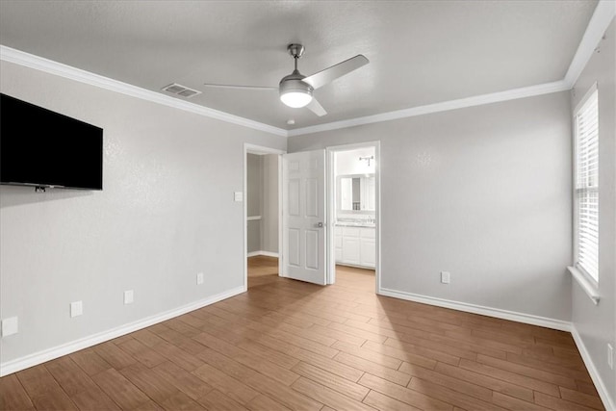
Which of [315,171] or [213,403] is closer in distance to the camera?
[213,403]

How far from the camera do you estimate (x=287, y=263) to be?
510 cm

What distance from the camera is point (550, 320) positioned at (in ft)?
10.2

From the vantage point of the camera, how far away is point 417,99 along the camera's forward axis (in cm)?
350

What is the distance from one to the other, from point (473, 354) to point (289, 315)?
1.86 metres

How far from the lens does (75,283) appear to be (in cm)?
268

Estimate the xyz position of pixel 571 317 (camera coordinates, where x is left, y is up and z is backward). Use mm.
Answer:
(-2625, -1113, -3004)

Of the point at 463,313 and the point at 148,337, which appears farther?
the point at 463,313

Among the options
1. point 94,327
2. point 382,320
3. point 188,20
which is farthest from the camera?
point 382,320

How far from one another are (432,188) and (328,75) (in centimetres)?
234

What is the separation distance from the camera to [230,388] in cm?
215

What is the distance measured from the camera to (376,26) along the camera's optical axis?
2023mm

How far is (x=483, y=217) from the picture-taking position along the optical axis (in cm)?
344

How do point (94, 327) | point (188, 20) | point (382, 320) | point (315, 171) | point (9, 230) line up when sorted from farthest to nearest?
point (315, 171) → point (382, 320) → point (94, 327) → point (9, 230) → point (188, 20)

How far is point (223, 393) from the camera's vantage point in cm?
209

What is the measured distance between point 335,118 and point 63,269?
354 cm

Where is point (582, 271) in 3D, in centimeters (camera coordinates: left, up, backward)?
(-245, -59, -268)

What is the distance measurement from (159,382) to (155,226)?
162 centimetres

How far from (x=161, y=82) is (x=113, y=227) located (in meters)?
1.49

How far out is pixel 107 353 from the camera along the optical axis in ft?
8.60

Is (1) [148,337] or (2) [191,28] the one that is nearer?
(2) [191,28]

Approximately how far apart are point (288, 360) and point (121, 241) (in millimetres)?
1991

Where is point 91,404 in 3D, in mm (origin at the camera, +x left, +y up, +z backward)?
(1420, -1309, -1979)
